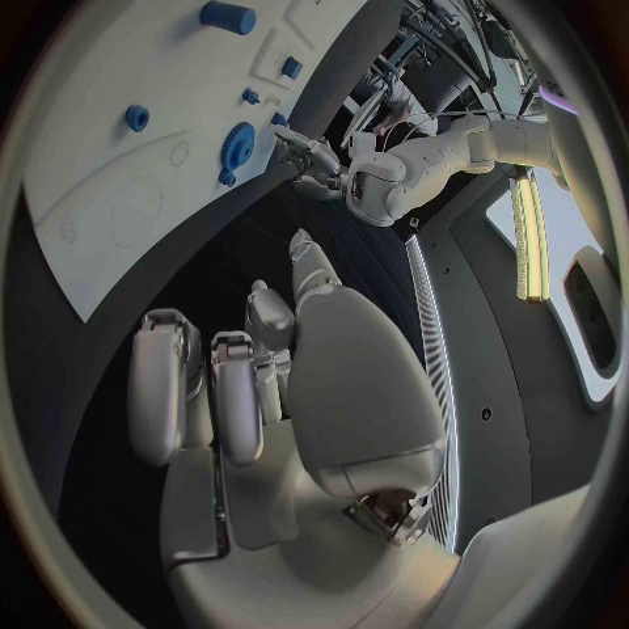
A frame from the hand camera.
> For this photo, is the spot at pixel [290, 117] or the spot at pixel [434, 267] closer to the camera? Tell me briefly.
Looks like the spot at pixel [290, 117].
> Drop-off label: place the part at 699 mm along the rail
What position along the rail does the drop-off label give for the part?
The label says to place it at 699 mm along the rail.
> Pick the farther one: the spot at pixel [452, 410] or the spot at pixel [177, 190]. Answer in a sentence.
I'd go with the spot at pixel [452, 410].
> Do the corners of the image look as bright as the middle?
No, the corners fade to black around the round fisheye view.
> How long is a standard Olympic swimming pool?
A standard Olympic swimming pool is 50 metres long.
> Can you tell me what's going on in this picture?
A fisheye view shows a grey robot hand in the foreground and another robot arm reaching toward a white surface with blue parts on it, including a toothed gear.
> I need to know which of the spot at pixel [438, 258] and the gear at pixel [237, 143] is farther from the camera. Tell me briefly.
The spot at pixel [438, 258].
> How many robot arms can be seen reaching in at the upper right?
Just one.
